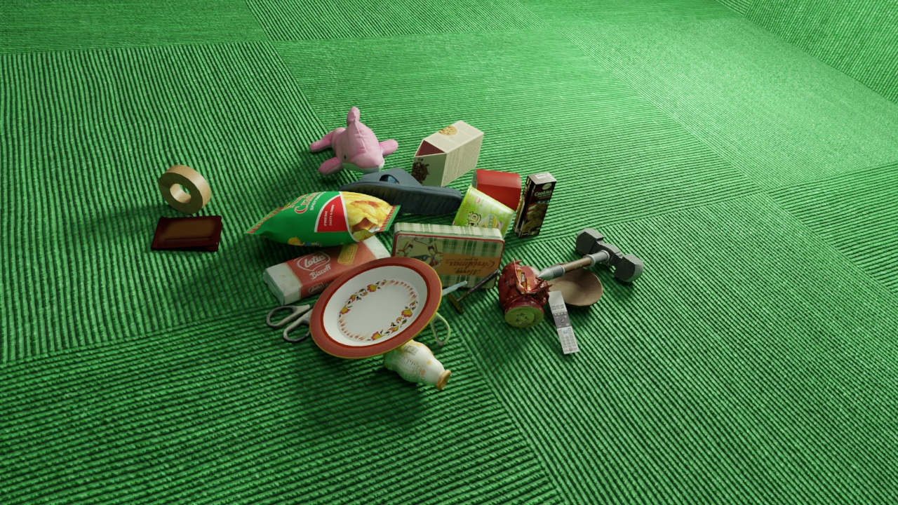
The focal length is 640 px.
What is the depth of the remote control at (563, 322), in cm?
116.0
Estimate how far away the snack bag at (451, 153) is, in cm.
144.9
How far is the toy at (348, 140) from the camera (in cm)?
139.5
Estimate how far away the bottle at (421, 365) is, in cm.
102.4
